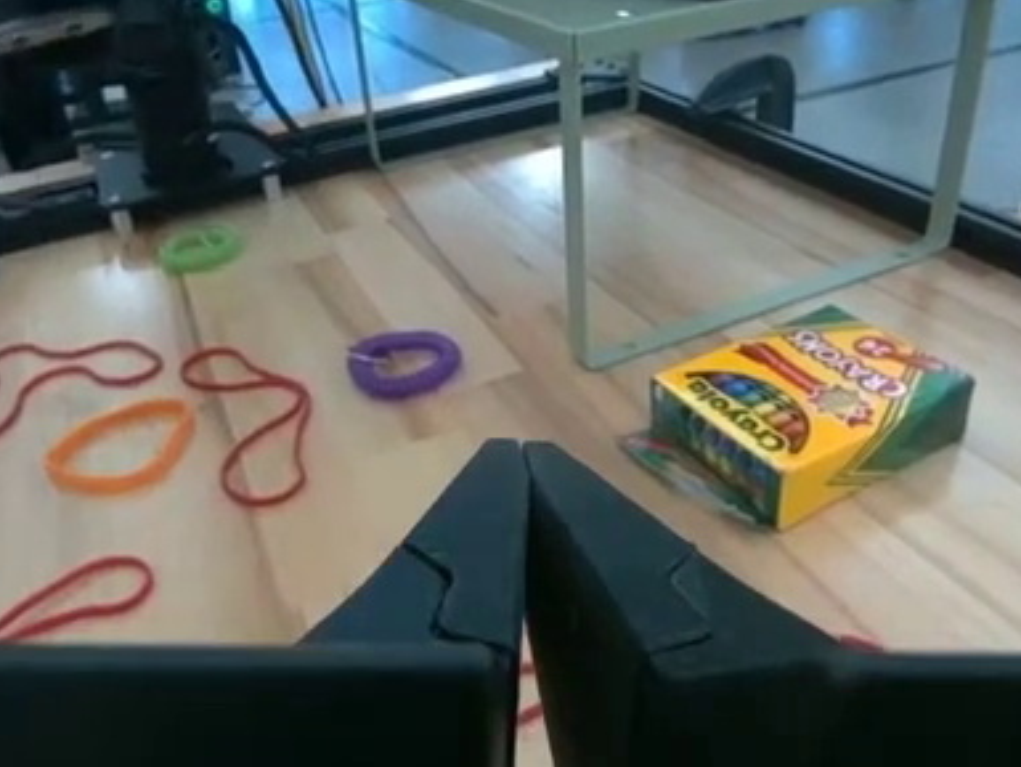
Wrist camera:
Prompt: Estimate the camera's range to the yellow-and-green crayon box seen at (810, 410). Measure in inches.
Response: 12.4

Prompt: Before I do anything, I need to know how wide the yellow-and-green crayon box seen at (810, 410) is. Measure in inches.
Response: 3.9

